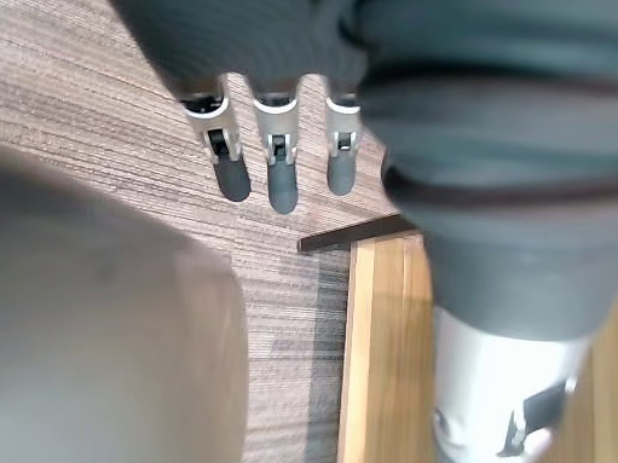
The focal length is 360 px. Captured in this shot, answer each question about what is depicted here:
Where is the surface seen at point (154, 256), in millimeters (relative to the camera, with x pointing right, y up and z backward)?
(-55, -9, -127)

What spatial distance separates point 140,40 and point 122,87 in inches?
15.12

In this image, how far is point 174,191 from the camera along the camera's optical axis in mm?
418

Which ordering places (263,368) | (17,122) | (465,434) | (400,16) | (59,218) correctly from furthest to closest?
(263,368) → (17,122) → (59,218) → (465,434) → (400,16)

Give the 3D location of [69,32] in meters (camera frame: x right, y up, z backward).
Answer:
(-0.243, 0.202, -0.379)

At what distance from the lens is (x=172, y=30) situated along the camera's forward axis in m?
0.066

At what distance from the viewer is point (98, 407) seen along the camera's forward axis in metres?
0.069

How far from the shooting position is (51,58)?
36.6 cm

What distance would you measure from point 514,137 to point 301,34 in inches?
1.35

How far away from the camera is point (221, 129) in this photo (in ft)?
0.428

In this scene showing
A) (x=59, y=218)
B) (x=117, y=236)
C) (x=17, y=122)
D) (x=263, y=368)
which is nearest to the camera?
(x=59, y=218)

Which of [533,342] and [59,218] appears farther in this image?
[59,218]

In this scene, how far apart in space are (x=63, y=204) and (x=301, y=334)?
0.416 metres

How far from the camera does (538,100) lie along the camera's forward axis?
40 millimetres

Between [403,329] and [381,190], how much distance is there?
260mm

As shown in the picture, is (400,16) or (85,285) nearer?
(400,16)

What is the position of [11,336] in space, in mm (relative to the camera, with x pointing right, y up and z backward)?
(-53, -19, -62)

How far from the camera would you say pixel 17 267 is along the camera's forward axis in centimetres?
7.1

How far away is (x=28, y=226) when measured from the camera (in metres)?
0.074

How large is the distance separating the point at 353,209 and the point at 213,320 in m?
0.466

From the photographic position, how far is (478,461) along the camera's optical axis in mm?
69

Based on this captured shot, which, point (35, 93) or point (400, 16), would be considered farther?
point (35, 93)
